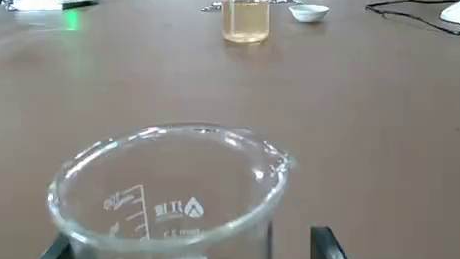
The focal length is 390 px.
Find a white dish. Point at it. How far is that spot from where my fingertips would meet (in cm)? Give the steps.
Where the fingertips would meet: pixel (200, 230), depth: about 15.6 cm
White dish: pixel (305, 13), depth: about 65.7 cm
Forward = object depth - fingertip depth = 65.7 - 15.6 = 50.1 cm
Right of the fingertips: about 15.1 cm
Down from the fingertips: about -19.4 cm
Distance = sqrt(forward^2 + right^2 + down^2) = sqrt(50.1^2 + 15.1^2 + (-19.4)^2) = 55.8 cm
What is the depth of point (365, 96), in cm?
34.3
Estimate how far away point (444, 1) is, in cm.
86.9
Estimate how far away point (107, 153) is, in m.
0.149
